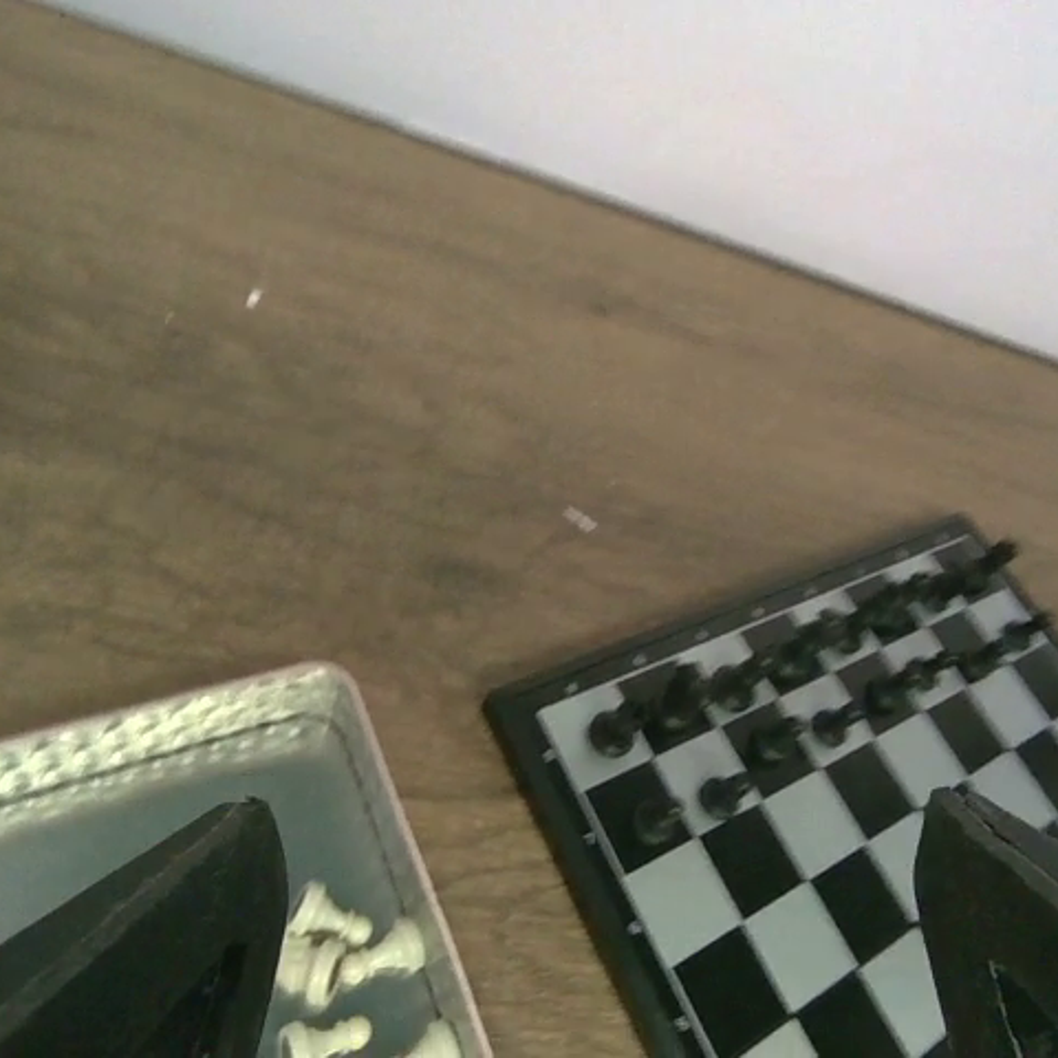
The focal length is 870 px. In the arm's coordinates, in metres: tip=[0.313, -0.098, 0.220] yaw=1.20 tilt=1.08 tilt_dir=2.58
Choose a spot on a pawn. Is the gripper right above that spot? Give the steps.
Pawn: pixel (347, 924)
Where the gripper would land: (374, 1033)
Offset right in the picture: about -0.013 m
Offset up in the picture: about 0.027 m
Picture right, in the arm's axes = (cos(yaw), sin(yaw)) = (cos(1.20), sin(1.20)) = (0.362, 0.932)
Picture up, in the arm's axes = (-sin(yaw), cos(yaw)) = (-0.932, 0.362)
Move = offset right * picture right + offset up * picture up = -0.013 * (0.362, 0.932) + 0.027 * (-0.932, 0.362) = (-0.030, -0.002) m
Goal = tip + move = (0.313, -0.098) + (-0.030, -0.002) = (0.283, -0.100) m
Length of the move = sqrt((-0.030)^2 + (-0.002)^2) = 0.030 m
Lined up (within 0.02 m)? 0.030 >= 0.02, so no
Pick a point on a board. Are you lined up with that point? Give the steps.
Board: pixel (757, 931)
Where the gripper would land: (374, 1033)
Offset right in the picture: about 0.125 m
Offset up in the picture: about 0.032 m
Picture right, in the arm's axes = (cos(yaw), sin(yaw)) = (cos(1.20), sin(1.20)) = (0.362, 0.932)
Picture up, in the arm's axes = (-sin(yaw), cos(yaw)) = (-0.932, 0.362)
Move = offset right * picture right + offset up * picture up = 0.125 * (0.362, 0.932) + 0.032 * (-0.932, 0.362) = (0.015, 0.128) m
Goal = tip + move = (0.313, -0.098) + (0.015, 0.128) = (0.328, 0.030) m
Length of the move = sqrt(0.015^2 + 0.128^2) = 0.129 m
Lined up (within 0.02 m)? 0.129 >= 0.02, so no
